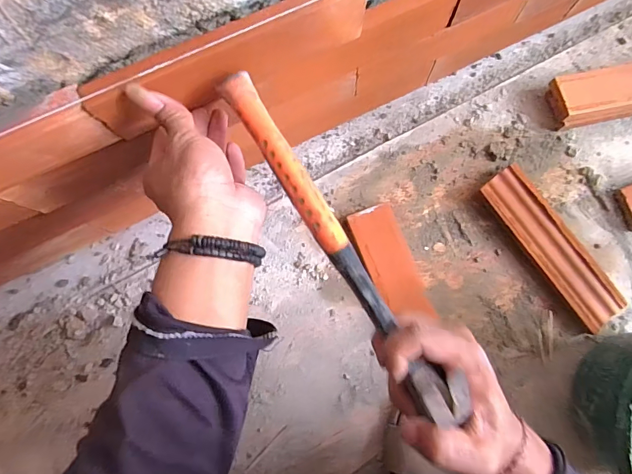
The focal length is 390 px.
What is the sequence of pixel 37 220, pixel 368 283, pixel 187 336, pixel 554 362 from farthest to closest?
pixel 554 362 → pixel 37 220 → pixel 368 283 → pixel 187 336

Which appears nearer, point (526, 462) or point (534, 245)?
point (526, 462)

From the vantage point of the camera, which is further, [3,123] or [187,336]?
[3,123]

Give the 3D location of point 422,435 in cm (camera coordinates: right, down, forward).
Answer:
(6.5, 12.1, 23.5)

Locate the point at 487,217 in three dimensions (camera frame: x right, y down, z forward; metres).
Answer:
(0.229, -0.026, 0.504)

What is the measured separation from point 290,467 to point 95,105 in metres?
0.430

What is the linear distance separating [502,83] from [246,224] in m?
0.454

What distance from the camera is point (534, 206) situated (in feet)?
1.544

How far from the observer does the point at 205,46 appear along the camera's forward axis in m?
0.300

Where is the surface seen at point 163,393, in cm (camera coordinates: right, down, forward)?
(-8.8, 9.2, 23.9)

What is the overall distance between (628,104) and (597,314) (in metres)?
0.277

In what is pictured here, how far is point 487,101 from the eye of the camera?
20.86 inches

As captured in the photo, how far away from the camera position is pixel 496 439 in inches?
9.16

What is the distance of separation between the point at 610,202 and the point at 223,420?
530 mm

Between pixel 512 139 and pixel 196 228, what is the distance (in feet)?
1.480

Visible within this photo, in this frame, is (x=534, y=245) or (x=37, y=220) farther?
(x=534, y=245)

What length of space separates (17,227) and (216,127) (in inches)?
9.24

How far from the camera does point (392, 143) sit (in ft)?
1.731

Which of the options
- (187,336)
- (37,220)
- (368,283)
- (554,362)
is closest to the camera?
(187,336)

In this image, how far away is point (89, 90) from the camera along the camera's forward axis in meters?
0.301

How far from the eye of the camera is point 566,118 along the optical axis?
489mm

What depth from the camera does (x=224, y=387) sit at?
252mm

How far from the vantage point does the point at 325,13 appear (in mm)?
310
